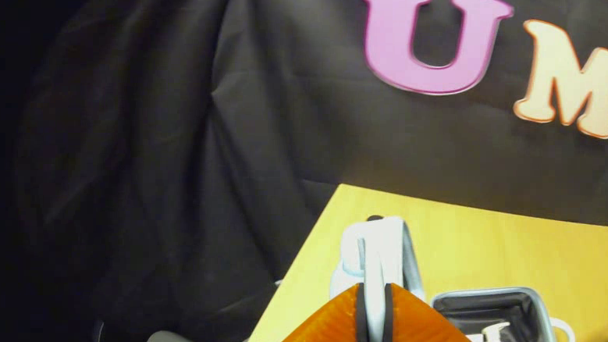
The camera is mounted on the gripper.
What's the distance from my viewpoint to the spot at pixel (385, 20)? Use cm. Number only.
Answer:
44.0
What's the distance from my viewpoint to the spot at pixel (342, 76)? Use cm. Number only.
Answer:
55.5
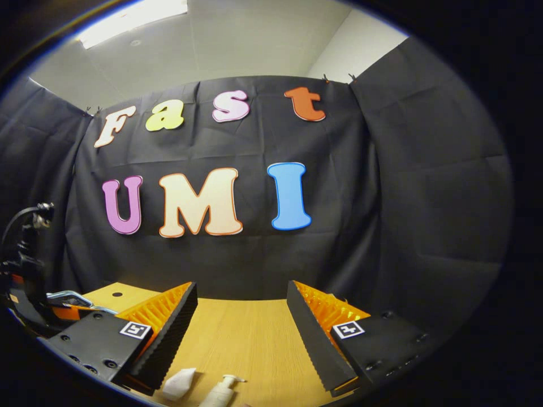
What's the distance from my viewpoint to the spot at pixel (127, 250)? Use cm. Number only.
Answer:
67.9
What's the distance from my viewpoint to the spot at pixel (358, 256)? Use cm. Number only.
Answer:
79.9
